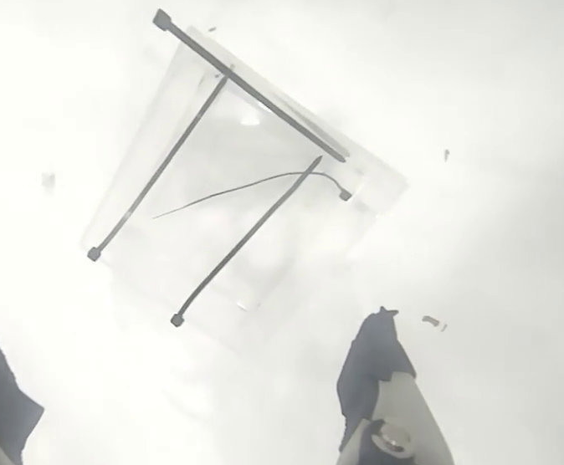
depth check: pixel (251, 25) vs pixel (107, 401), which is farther Pixel (107, 401)
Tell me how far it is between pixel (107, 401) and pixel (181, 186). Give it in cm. 14.8 centimeters
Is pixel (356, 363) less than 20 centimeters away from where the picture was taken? Yes
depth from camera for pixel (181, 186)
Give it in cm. 18.8 centimeters
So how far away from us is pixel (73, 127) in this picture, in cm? 17.9 centimeters
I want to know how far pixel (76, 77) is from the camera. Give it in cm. 17.6 centimeters
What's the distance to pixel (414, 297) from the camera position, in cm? 20.2 centimeters
